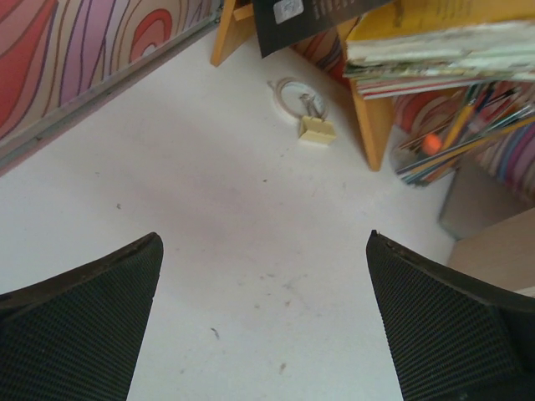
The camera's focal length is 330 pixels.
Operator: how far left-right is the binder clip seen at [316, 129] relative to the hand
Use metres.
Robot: right 0.073 metres
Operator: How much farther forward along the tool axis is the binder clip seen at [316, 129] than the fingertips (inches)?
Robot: 11.8 inches
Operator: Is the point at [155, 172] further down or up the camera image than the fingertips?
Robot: up
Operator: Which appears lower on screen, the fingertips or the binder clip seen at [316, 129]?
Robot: the fingertips
